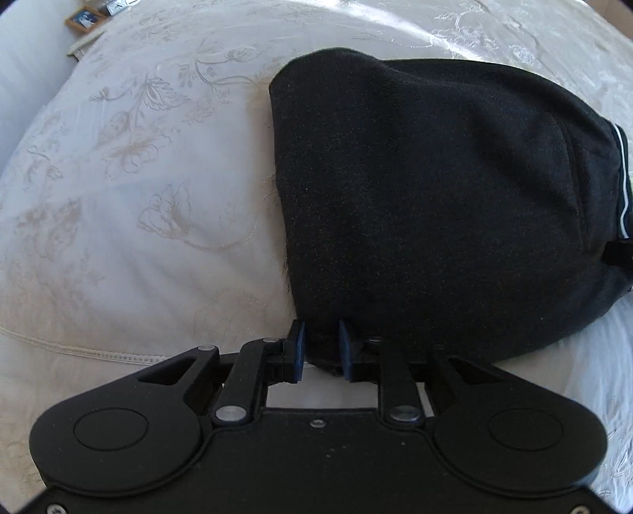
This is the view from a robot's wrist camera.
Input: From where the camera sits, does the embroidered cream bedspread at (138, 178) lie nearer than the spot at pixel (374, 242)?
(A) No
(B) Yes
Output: (A)
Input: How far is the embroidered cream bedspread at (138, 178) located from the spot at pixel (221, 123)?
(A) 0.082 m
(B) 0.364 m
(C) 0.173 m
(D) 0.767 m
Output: (A)
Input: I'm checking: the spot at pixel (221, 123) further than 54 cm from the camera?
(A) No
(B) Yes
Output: (A)
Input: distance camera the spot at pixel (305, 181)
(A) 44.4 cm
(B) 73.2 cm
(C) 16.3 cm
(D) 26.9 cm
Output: (C)
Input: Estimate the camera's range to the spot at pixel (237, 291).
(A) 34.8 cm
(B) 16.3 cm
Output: (B)
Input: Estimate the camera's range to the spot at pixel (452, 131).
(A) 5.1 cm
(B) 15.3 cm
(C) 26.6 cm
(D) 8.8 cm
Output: (B)
